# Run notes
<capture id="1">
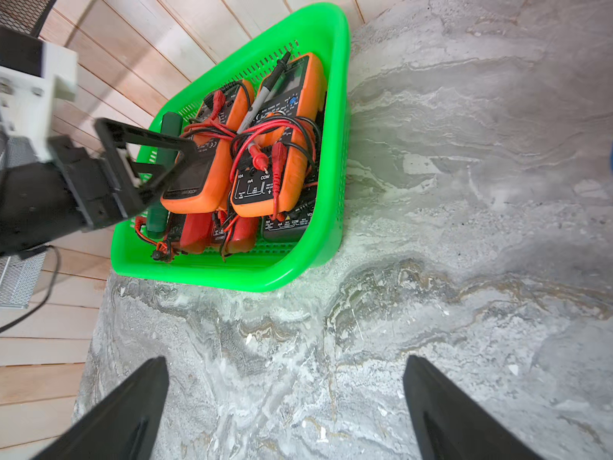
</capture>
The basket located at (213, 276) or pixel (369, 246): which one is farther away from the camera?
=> pixel (369, 246)
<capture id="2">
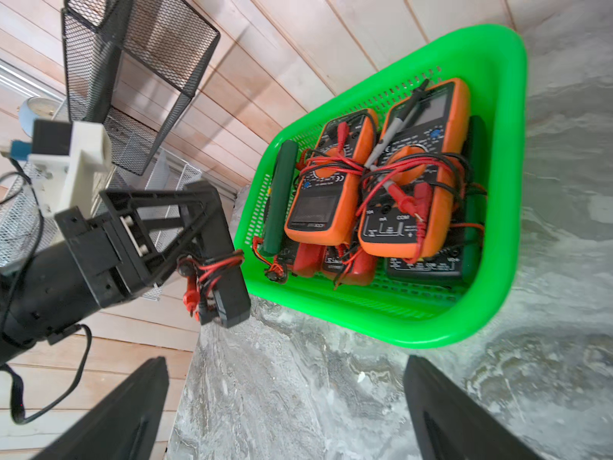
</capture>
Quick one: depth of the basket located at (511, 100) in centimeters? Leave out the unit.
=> 19.4
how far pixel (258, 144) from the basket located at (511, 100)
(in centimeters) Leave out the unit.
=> 52.0
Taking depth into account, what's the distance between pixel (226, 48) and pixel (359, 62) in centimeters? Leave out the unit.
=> 22.4
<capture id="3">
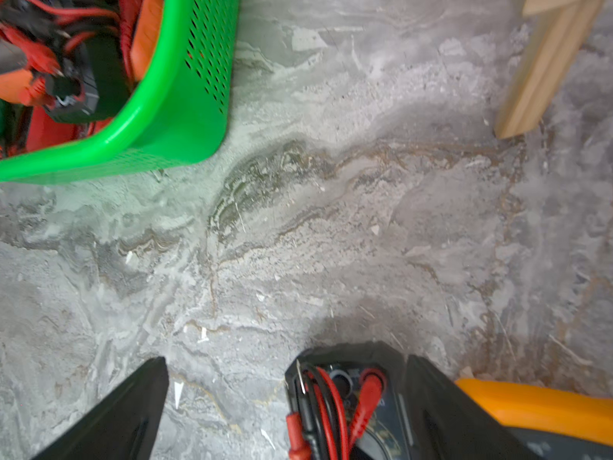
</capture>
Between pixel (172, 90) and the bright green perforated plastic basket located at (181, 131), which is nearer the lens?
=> pixel (172, 90)
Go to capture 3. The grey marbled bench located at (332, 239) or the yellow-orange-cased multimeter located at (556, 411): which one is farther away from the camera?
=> grey marbled bench
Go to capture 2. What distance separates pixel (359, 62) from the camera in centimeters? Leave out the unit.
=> 40.3
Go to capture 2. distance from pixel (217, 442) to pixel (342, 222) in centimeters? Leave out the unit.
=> 44.8
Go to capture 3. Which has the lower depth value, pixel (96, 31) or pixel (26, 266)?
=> pixel (96, 31)
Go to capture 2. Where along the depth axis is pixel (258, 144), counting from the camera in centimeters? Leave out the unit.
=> 62.6
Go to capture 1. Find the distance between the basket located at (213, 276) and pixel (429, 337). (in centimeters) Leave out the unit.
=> 18.2
